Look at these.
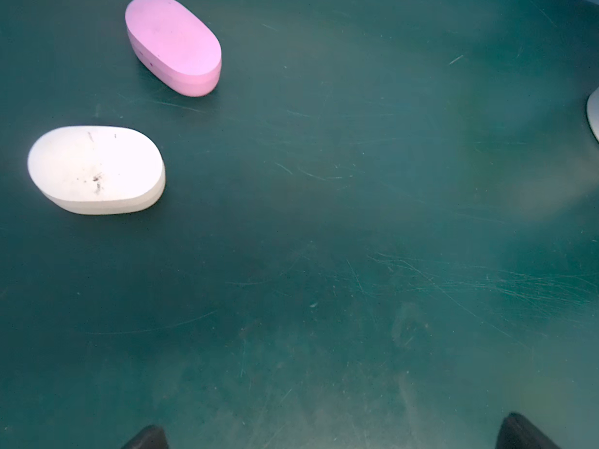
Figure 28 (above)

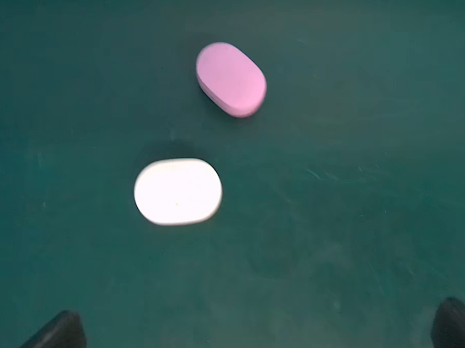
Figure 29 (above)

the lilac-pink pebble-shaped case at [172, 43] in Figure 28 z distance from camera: 19.9 cm
